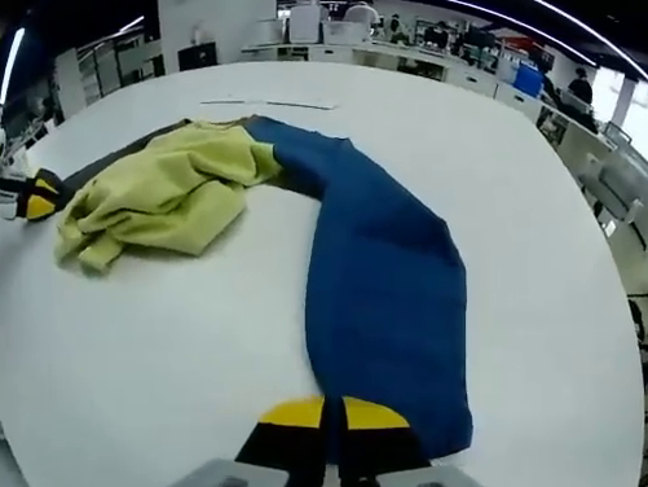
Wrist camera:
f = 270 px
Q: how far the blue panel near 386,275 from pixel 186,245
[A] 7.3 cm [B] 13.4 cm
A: B
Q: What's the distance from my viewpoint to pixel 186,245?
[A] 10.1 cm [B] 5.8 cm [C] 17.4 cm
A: C
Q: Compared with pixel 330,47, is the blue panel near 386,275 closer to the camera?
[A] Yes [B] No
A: A
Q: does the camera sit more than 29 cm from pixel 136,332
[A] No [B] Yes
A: A
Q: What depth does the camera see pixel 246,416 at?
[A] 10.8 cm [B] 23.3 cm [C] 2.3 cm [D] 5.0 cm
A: A
